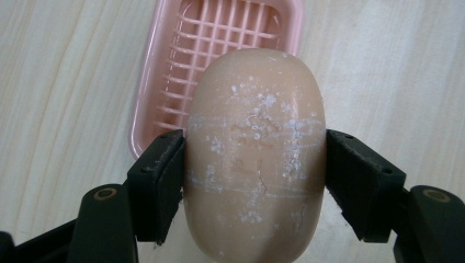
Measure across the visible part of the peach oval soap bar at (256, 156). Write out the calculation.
Actual size ≈ 5.0 cm
Endpoints: (186, 156), (325, 156)
Apparent size = 325 - 186 = 139 px
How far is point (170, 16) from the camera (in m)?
0.142
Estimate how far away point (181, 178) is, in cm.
8.8
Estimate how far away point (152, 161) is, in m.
0.072
